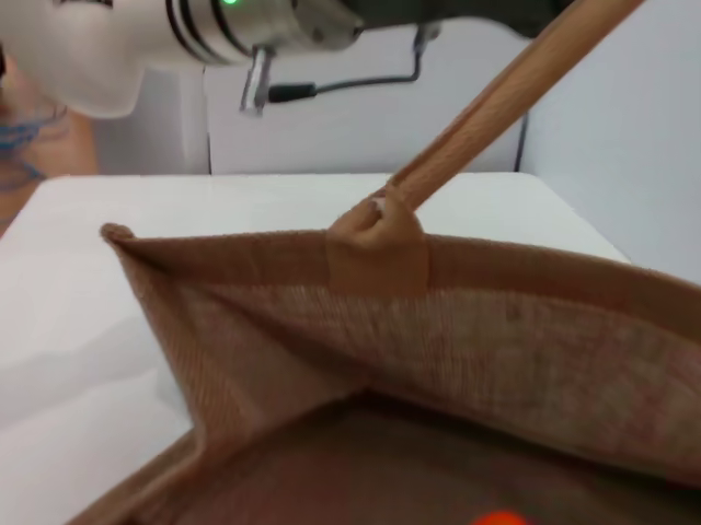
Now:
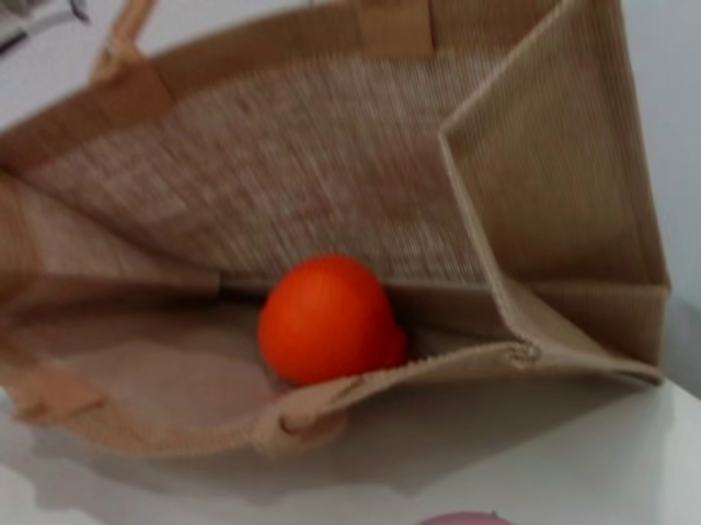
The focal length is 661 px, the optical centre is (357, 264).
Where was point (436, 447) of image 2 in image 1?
out of view
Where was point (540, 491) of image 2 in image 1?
out of view
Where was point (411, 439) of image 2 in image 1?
out of view
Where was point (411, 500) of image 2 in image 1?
out of view
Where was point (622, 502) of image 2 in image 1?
out of view
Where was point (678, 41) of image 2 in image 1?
out of view
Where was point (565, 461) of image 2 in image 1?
out of view
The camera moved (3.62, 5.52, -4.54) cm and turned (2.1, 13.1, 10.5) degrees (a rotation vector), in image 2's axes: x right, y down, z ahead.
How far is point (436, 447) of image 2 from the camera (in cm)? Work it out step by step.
Same point in image 1: out of view, so can't triangulate
Depth ~ 35.1 cm
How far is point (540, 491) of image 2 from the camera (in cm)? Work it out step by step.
Same point in image 1: out of view, so can't triangulate
Depth ~ 32.2 cm
